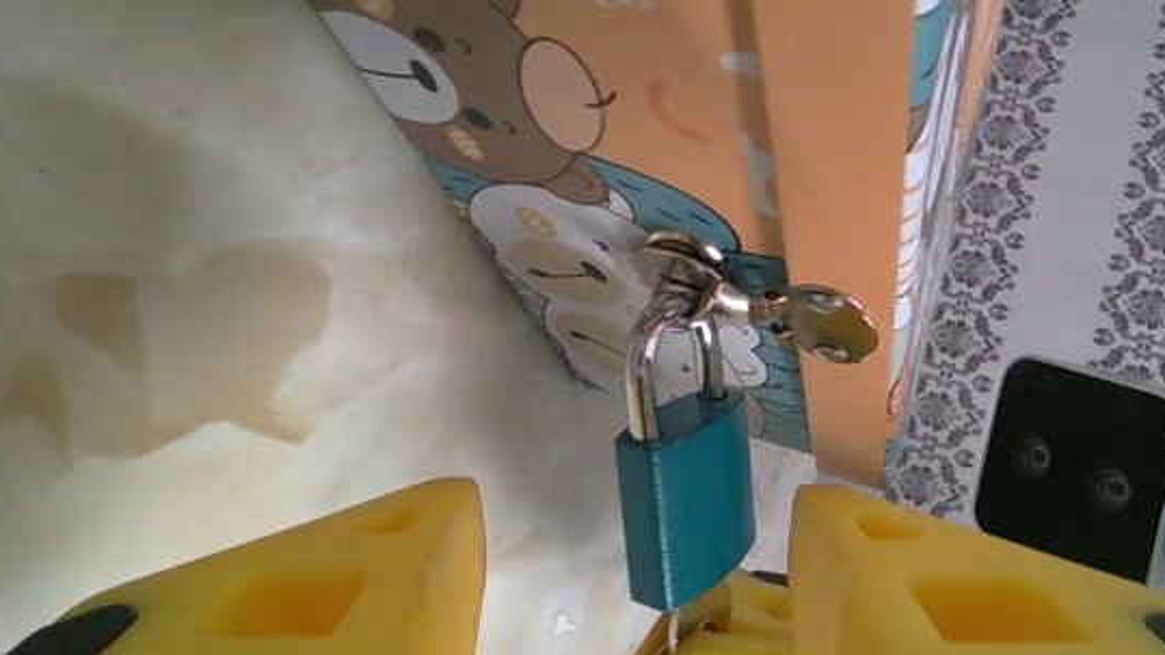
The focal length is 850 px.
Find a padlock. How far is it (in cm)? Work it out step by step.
Location: (684, 446)
Edges: (668, 295), (695, 596)
Size in pixels = √((695 − 668)² + (596 − 295)²) = 302 px
Actual size ≈ 4.3 cm
Depth = focal length × actual size ÷ size in pixels = 850 × 4.3 ÷ 302 = 12.1 cm
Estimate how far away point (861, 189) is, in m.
0.08
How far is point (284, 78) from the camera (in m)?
0.10
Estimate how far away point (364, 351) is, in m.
0.13
